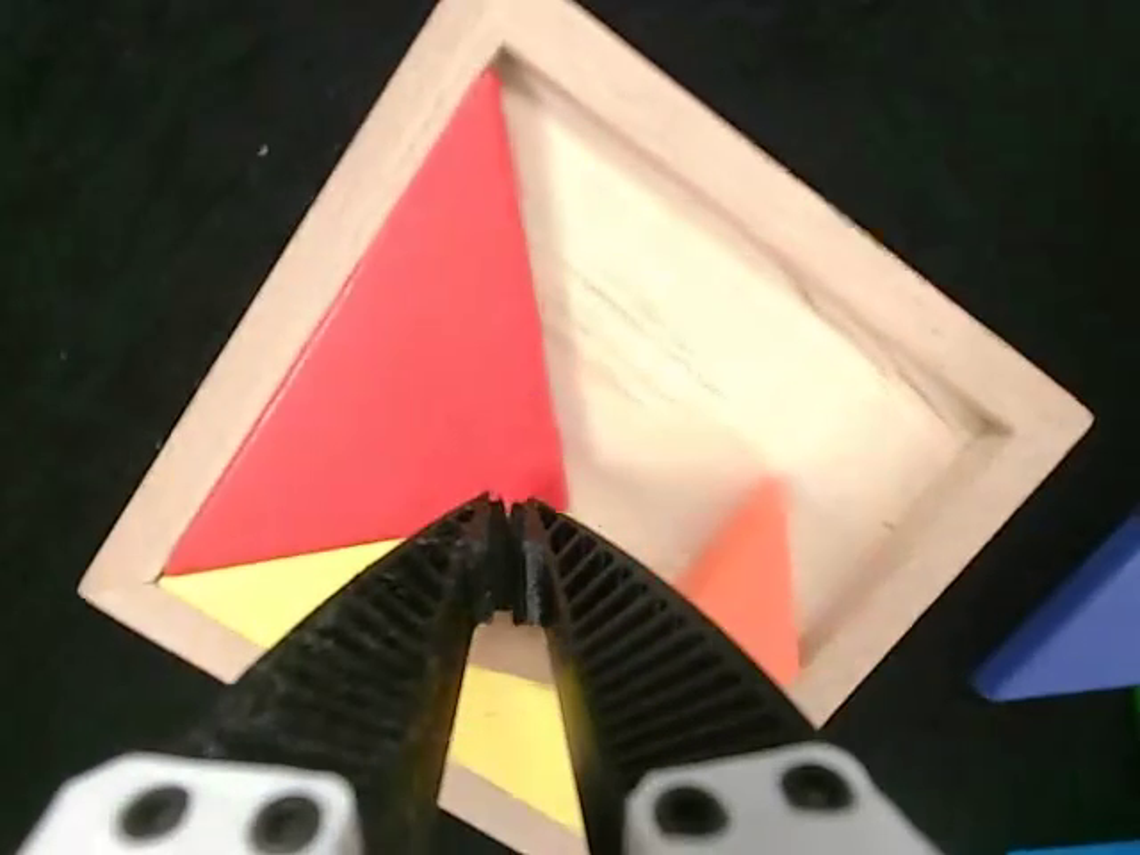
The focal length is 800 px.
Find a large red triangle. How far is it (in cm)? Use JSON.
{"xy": [401, 410], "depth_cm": 12.9}
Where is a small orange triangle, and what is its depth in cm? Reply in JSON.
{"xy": [749, 570], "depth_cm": 13.7}
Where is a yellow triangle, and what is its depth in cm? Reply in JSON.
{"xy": [269, 590], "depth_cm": 13.6}
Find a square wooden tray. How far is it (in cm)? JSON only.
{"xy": [317, 287], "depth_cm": 12.3}
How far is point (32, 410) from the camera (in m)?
0.134
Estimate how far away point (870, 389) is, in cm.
13.5
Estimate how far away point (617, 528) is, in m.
0.139
